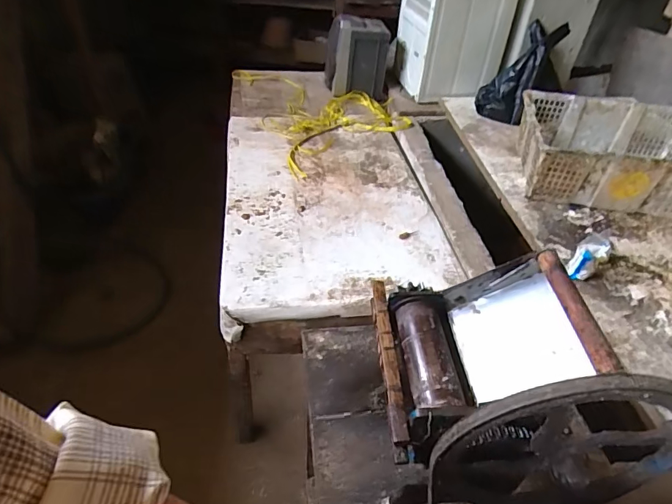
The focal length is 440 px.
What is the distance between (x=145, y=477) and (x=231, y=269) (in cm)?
72.6

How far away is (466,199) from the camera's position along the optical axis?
1664 millimetres

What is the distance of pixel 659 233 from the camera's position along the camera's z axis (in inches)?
42.84

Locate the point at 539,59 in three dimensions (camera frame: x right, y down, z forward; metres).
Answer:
(0.635, -0.601, 1.376)

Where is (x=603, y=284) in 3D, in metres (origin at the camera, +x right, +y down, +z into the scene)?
(0.568, 0.070, 0.938)

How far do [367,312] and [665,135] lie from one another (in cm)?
107.4

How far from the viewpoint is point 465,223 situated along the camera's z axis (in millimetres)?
1134

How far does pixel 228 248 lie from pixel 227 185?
28.0 cm

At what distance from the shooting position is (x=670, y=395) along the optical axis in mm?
364

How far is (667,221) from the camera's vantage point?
1126 millimetres

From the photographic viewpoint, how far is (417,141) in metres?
1.48

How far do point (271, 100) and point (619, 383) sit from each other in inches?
60.56

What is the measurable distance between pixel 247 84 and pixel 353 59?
0.44 m

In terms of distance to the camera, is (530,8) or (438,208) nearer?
(438,208)

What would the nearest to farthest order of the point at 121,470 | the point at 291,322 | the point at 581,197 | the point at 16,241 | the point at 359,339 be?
the point at 121,470 < the point at 359,339 < the point at 291,322 < the point at 581,197 < the point at 16,241

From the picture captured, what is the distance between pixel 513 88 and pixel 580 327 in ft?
3.93

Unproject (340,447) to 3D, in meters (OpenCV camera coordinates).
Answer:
(0.006, 0.300, 0.670)

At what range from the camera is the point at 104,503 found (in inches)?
9.55

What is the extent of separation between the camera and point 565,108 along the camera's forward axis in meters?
1.29

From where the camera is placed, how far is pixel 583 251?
0.95 m

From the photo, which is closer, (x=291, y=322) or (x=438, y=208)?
(x=291, y=322)

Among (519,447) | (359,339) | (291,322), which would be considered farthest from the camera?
(291,322)

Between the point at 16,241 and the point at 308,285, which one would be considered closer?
the point at 308,285
